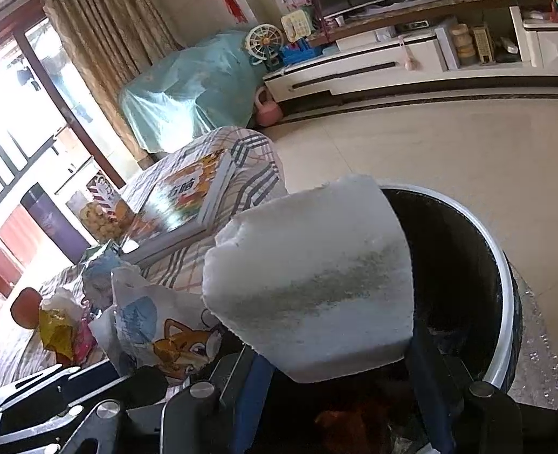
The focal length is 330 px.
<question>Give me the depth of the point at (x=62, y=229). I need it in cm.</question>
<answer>59.8</answer>
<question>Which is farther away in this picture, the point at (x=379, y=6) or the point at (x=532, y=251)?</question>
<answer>point at (x=379, y=6)</answer>
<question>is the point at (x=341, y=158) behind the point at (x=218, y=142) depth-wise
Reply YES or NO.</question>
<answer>YES</answer>
